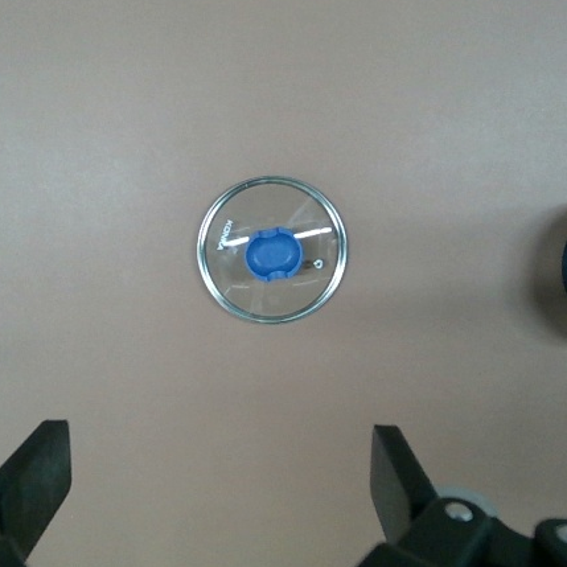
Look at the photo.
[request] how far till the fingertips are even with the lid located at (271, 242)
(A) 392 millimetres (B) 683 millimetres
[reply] A
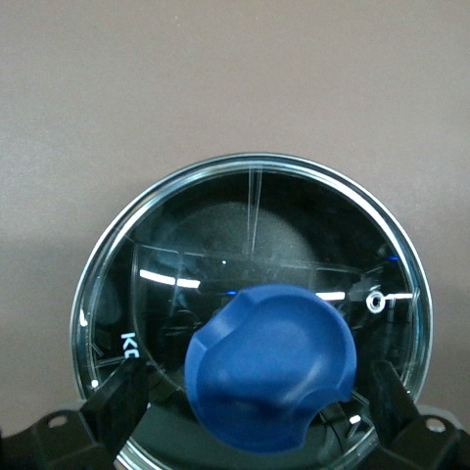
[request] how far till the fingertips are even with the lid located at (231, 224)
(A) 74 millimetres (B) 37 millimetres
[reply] A
